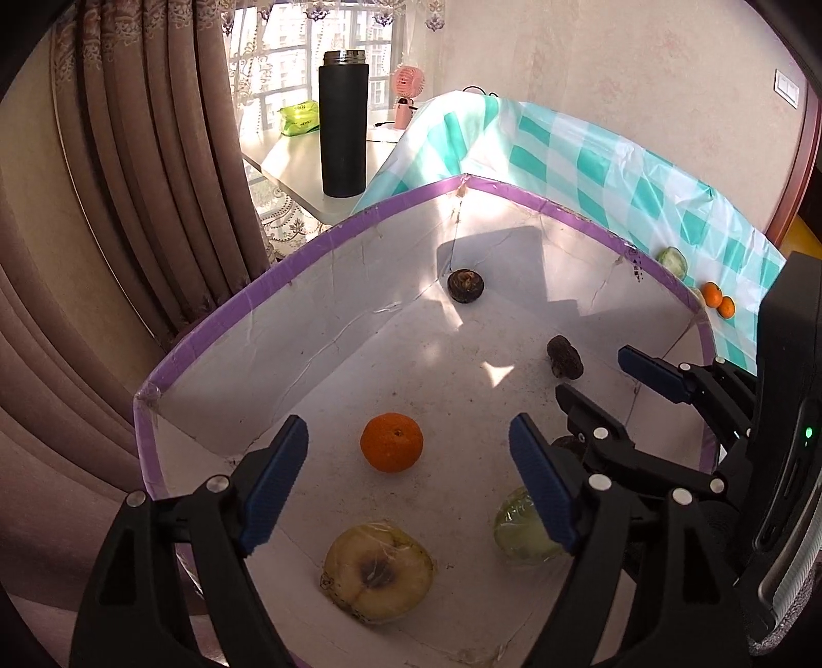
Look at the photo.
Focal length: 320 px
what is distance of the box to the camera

Approximately 5.8 inches.

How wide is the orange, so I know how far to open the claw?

Approximately 1.7 inches.

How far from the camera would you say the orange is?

Approximately 7.7 inches.

